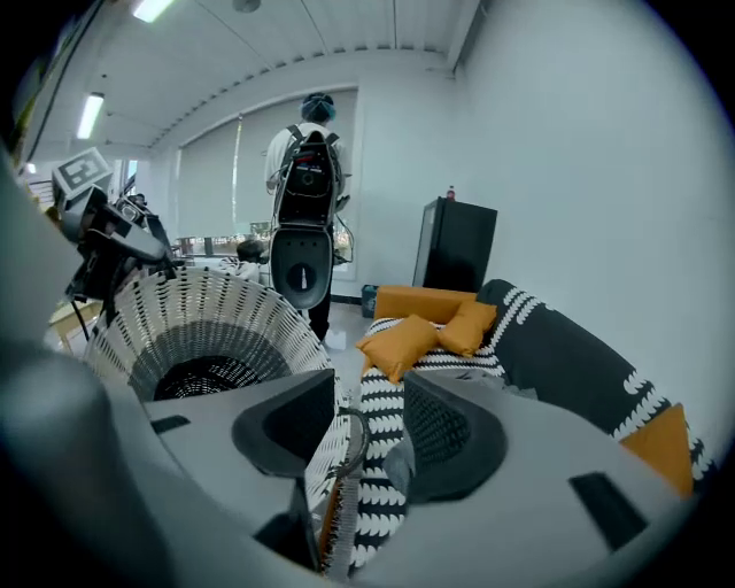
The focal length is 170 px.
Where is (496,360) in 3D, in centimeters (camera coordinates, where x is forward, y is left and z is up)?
(58.5, -52.5, -29.0)

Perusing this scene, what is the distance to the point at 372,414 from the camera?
15.75 inches

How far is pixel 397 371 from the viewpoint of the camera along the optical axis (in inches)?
18.40

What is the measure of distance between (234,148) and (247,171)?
1.594 feet

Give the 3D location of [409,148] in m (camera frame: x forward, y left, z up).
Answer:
(1.281, -0.370, 1.252)

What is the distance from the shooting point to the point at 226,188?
181.2 centimetres

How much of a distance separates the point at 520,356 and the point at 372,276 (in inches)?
54.54

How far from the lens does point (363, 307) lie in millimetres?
1588

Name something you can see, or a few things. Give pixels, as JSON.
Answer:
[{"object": "backpack rig", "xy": [306, 172]}]

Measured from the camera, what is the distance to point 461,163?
121.4 cm

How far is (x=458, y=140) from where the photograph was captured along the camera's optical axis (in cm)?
115.8

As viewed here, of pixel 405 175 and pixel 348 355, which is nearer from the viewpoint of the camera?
pixel 348 355

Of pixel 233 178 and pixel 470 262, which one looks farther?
pixel 233 178

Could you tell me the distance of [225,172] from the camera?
5.709 ft

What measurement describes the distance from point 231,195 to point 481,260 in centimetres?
291.9

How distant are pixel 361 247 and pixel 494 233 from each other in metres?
1.132

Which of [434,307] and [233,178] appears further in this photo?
[233,178]

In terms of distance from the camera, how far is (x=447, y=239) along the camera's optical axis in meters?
0.926
